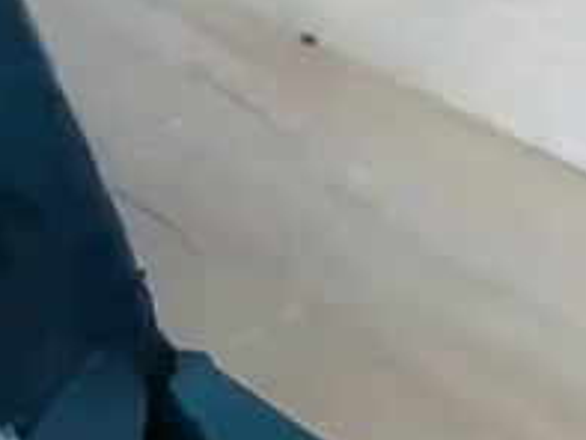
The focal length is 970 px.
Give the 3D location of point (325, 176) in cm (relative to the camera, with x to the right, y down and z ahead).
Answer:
(0.6, -0.9, 21.2)

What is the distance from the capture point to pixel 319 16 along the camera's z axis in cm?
21.8

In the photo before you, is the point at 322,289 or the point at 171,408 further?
the point at 322,289

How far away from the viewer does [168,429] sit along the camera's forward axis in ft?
0.296

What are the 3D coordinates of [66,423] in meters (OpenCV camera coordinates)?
(-0.020, 0.018, 0.081)

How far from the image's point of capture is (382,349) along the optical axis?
20.2 centimetres

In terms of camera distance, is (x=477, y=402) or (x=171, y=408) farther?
(x=477, y=402)

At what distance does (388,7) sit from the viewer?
21.1cm

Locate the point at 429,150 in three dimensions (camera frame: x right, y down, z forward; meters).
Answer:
(0.026, -0.014, 0.203)

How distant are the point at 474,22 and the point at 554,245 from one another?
47mm

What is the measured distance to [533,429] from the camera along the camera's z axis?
188 mm

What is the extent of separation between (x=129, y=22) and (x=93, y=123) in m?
0.027

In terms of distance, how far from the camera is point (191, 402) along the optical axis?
89mm

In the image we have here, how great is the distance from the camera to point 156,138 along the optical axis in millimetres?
231

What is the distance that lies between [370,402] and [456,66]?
0.069 meters

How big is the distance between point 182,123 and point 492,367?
0.289 feet

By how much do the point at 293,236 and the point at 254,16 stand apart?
5.2cm

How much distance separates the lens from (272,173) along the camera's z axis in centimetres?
21.8

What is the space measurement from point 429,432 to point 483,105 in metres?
0.064

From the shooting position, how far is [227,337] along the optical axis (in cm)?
21.7

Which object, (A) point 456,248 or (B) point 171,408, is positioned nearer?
(B) point 171,408
